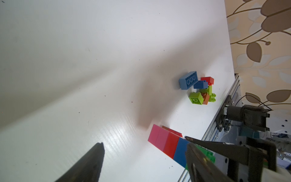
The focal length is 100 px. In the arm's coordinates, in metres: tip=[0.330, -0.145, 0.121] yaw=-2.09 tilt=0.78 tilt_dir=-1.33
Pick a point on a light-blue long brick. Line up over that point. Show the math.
Light-blue long brick: at (188, 80)
Spot straight below the gripper: (110, 122)
Offset right in the picture ~ 0.209 m
Offset up in the picture ~ 0.083 m
Picture right, in the arm's axes = (cos(yaw), sin(yaw)) = (cos(-2.09), sin(-2.09)) = (-0.496, -0.868)
Picture up, in the arm's axes = (-sin(yaw), cos(yaw)) = (0.868, -0.496)
Move = offset right * picture right + offset up * picture up = 0.209 * (-0.496, -0.868) + 0.083 * (0.868, -0.496) = (-0.032, -0.223) m
New position = tip + move = (0.330, -0.145) + (-0.032, -0.223) = (0.298, -0.368) m
Length of the move = sqrt((-0.032)**2 + (-0.223)**2) = 0.225 m
Lined up already (within 0.02 m)? 0.225 >= 0.02, so no
